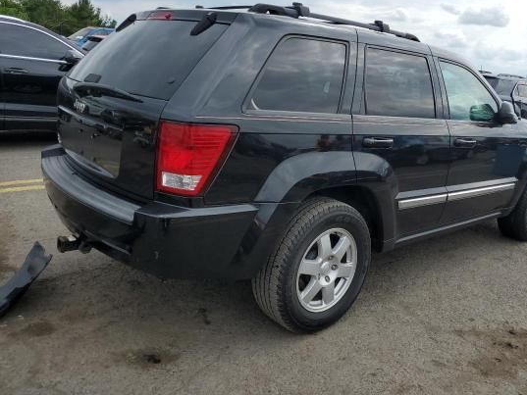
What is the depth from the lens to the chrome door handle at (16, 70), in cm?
682.0
